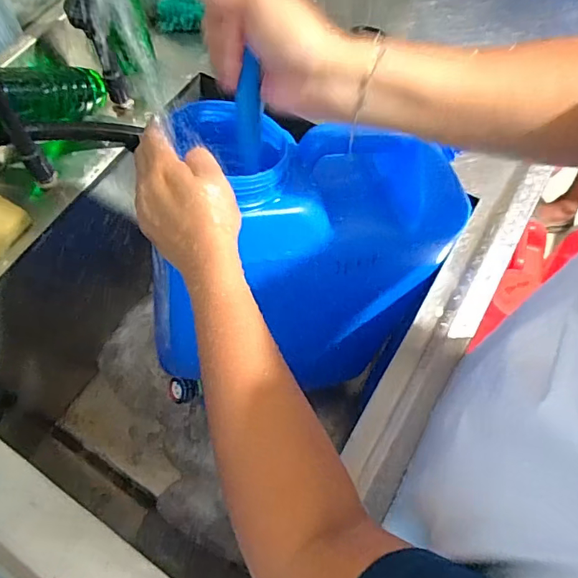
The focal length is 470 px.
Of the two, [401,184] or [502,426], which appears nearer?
[502,426]

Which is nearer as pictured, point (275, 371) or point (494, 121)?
point (275, 371)

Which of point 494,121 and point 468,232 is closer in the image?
point 494,121

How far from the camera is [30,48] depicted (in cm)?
55.5

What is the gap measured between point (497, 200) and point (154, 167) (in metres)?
0.414

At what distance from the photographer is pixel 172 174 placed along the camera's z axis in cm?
34.7

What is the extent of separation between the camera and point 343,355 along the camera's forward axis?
63.9cm

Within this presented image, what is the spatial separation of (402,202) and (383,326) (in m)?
0.207

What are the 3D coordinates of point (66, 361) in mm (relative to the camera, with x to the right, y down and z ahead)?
(-385, 125, 789)

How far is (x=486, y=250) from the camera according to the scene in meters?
0.543

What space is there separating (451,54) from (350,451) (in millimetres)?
345

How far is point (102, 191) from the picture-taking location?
2.059 feet

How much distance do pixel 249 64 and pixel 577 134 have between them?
0.232 meters

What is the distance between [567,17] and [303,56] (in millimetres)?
636

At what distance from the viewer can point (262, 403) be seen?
0.291 metres

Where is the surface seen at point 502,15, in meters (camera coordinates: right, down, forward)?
(0.319, -0.408, 0.723)

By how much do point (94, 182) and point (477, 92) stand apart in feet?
1.559

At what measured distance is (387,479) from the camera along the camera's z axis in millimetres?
431

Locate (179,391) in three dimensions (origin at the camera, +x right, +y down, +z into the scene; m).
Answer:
(-0.150, 0.140, 0.634)

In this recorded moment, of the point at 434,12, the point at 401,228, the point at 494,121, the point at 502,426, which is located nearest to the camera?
the point at 502,426

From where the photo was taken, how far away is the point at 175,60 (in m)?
0.692

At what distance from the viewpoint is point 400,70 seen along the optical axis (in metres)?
0.320

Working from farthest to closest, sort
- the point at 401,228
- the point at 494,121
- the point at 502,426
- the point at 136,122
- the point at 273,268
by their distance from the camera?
the point at 136,122 → the point at 401,228 → the point at 273,268 → the point at 494,121 → the point at 502,426
